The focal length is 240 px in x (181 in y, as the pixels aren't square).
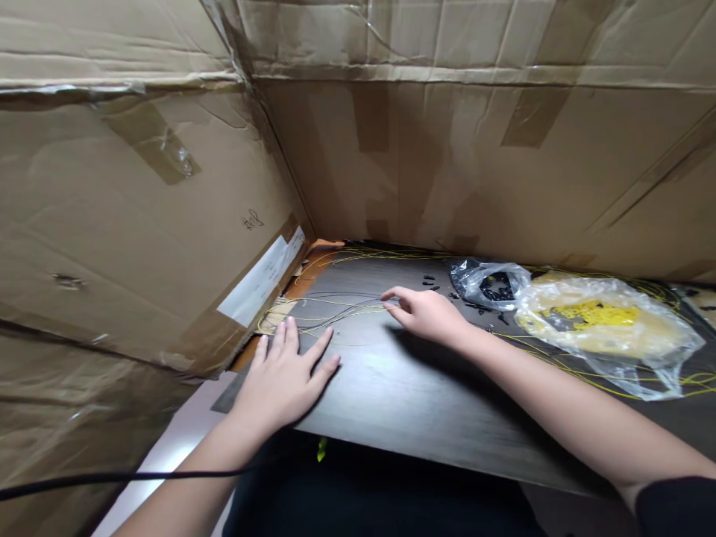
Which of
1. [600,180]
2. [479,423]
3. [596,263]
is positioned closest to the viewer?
[479,423]

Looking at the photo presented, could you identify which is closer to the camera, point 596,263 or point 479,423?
point 479,423

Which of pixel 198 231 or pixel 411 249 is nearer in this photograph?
pixel 198 231

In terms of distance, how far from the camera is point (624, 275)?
0.434 meters

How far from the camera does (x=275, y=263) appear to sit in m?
0.476

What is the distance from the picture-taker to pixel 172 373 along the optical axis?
339 millimetres

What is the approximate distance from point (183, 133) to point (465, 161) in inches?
14.55

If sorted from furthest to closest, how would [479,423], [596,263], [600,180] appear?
1. [596,263]
2. [600,180]
3. [479,423]

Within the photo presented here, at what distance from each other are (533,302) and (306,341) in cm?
40.9

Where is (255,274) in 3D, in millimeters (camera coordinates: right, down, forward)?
(-167, 14, 425)

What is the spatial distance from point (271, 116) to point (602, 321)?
0.730m

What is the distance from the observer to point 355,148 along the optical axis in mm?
421

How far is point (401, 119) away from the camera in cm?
35.3

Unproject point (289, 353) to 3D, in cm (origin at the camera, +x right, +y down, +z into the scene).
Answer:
(-9.9, 16.8, 37.2)

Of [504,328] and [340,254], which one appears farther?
[340,254]

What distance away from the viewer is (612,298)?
365 mm

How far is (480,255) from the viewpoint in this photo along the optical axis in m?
0.535

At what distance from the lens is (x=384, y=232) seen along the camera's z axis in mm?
599

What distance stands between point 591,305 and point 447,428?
15.47 inches

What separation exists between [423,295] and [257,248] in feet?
0.949

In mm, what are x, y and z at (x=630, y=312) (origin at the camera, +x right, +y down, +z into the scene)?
(508, 110, 362)

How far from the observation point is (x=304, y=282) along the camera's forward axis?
0.562m

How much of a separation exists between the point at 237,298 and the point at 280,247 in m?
0.153
